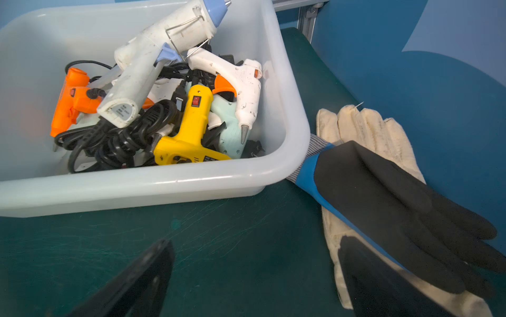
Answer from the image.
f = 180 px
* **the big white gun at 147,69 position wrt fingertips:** Left 12.3 cm, up 7.7 cm, forward 15.3 cm.
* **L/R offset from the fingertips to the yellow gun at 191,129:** Left 8.2 cm.
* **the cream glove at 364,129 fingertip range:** 26.7 cm.
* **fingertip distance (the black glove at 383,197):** 18.3 cm.
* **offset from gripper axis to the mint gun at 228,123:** Left 4.0 cm, up 1.0 cm.
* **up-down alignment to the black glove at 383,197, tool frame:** Down 4.7 cm.
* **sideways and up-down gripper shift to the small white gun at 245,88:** Left 1.6 cm, up 5.2 cm.
